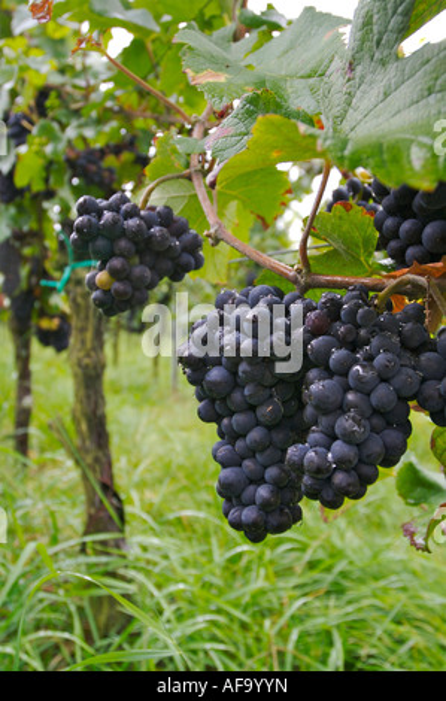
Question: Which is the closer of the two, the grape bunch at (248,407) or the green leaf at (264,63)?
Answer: grape bunch

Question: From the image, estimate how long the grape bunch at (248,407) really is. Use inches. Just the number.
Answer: 4.8

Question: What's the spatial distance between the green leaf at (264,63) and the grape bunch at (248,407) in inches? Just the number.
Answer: 7.9

